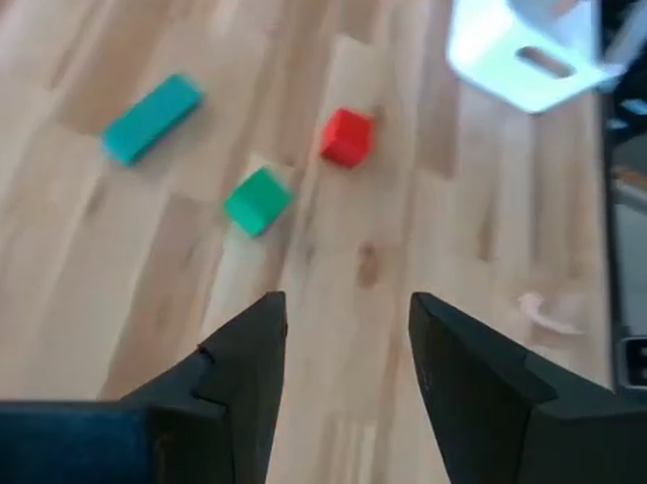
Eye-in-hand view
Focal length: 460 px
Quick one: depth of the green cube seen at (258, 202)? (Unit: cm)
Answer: The depth is 29.3 cm.
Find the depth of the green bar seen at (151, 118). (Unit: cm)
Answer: Maybe 29.8 cm.
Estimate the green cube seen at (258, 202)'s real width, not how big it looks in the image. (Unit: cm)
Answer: 4.2 cm
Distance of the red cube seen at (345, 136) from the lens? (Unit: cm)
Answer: The red cube seen at (345, 136) sits about 33.3 cm away.
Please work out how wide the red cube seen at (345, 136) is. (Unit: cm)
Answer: roughly 3.9 cm
